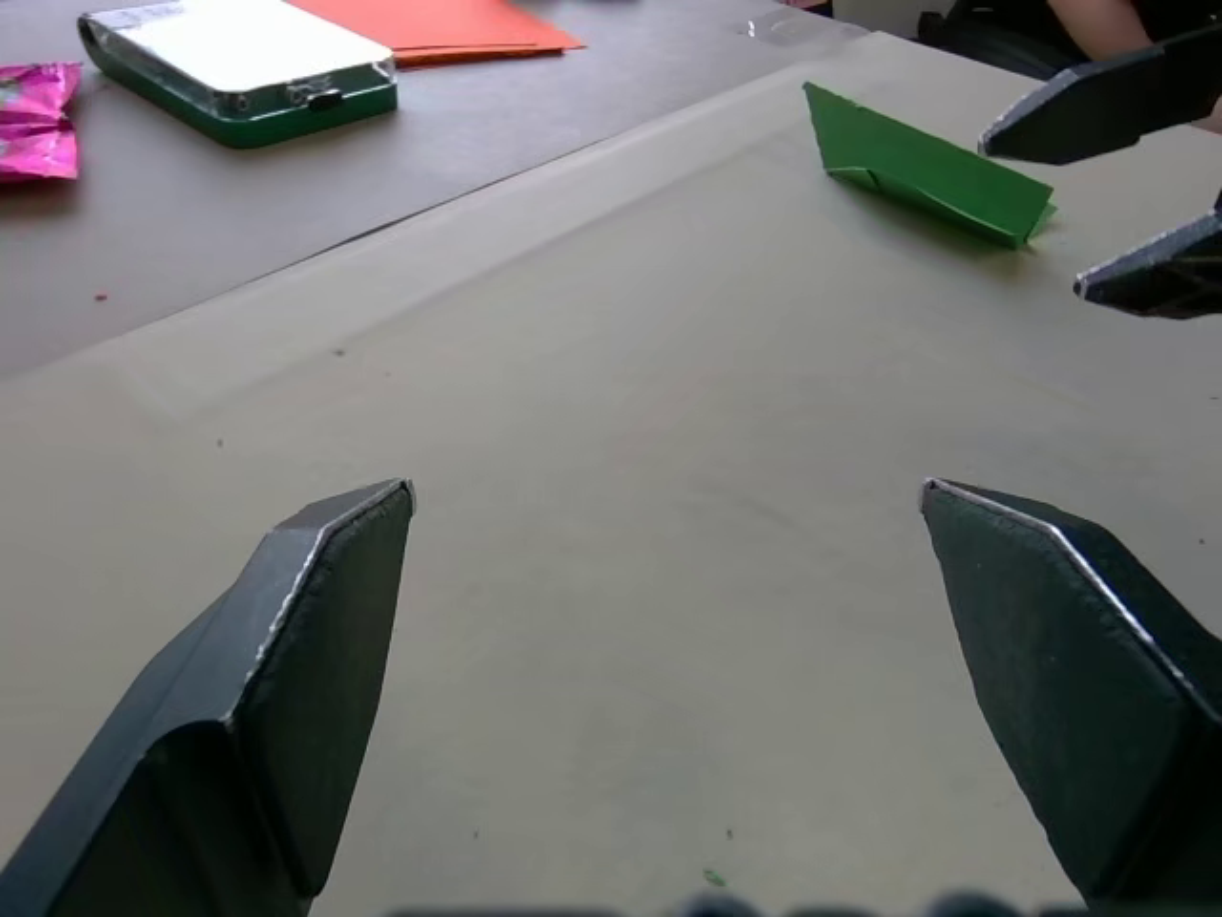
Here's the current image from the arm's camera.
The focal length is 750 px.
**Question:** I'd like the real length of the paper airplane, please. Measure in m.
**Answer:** 0.123

